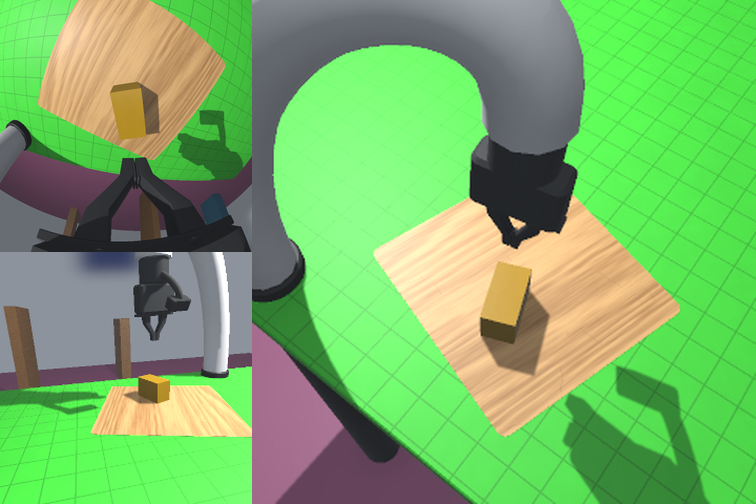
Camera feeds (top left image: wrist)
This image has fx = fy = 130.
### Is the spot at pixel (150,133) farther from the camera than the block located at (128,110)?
yes

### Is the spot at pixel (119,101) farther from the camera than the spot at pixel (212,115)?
no

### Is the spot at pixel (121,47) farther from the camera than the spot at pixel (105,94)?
no

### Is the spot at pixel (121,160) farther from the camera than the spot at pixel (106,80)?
yes

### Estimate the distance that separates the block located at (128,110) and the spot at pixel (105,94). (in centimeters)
6.6

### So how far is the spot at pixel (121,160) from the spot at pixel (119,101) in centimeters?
17.0

